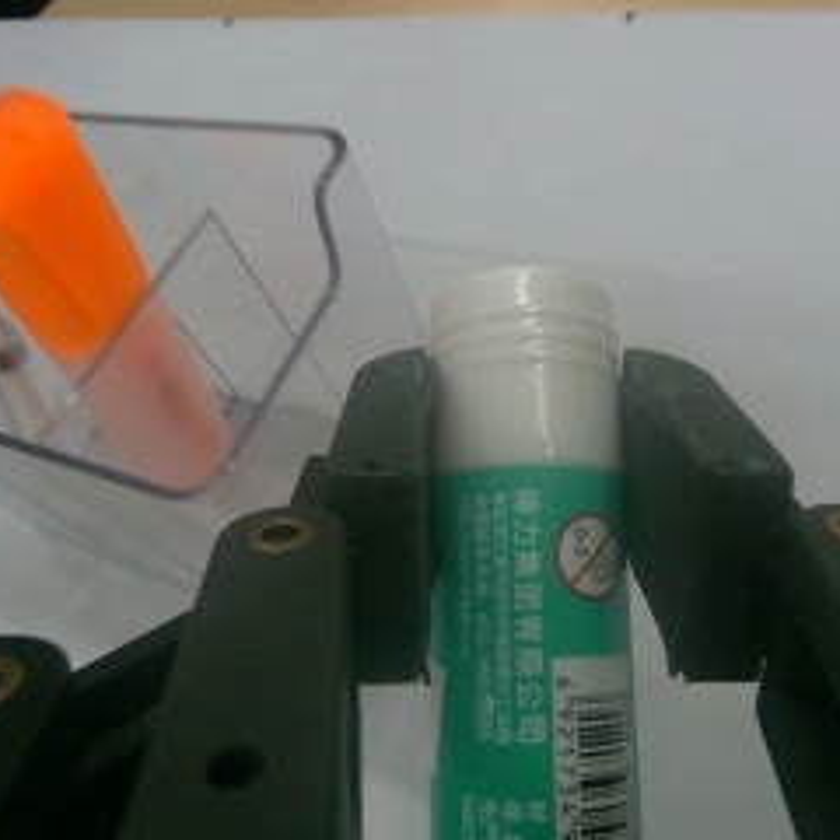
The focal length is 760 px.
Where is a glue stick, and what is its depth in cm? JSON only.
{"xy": [537, 761], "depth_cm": 8.1}
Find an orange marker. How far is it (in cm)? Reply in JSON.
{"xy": [12, 187], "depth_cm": 10.7}
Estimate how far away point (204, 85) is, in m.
0.35
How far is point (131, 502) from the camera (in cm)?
12.0
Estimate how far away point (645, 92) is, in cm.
27.1
